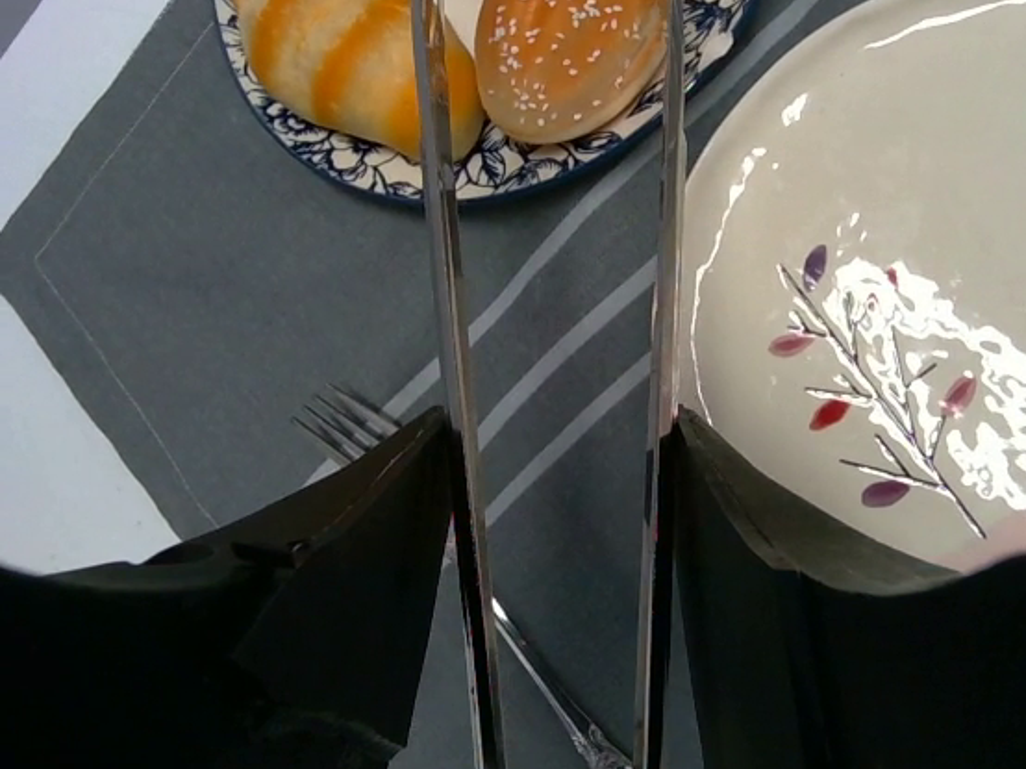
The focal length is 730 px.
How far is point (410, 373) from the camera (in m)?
0.252
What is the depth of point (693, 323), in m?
0.220
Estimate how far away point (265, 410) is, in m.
0.268
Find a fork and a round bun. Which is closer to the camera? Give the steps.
Fork: at (339, 421), depth: about 25.8 cm
Round bun: at (569, 45), depth: about 19.7 cm
Comparison: 19.7 < 25.8
Closer: round bun
